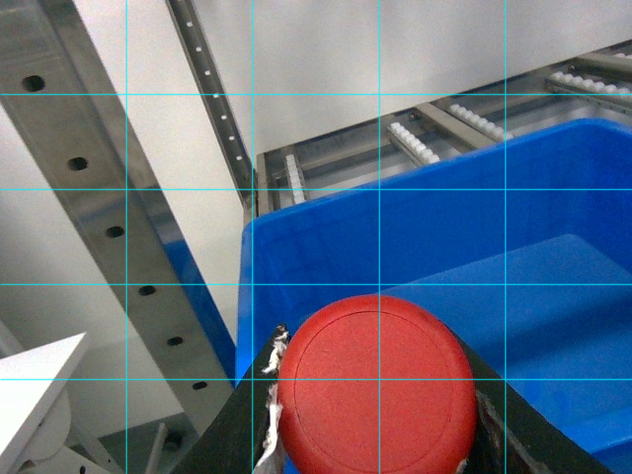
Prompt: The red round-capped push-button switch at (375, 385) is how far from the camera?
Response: Roughly 7.0 cm.

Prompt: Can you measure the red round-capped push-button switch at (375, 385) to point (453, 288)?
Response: ~46.4 cm

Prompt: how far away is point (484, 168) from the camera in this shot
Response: 45.7 cm.

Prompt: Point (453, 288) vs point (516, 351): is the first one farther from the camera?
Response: Yep

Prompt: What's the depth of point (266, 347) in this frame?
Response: Point (266, 347) sits about 7.8 cm away.

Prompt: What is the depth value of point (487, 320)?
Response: 46.4 cm from the camera.

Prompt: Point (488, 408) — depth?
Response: About 6.8 cm.

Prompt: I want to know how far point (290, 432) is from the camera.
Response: 7.0 cm from the camera.

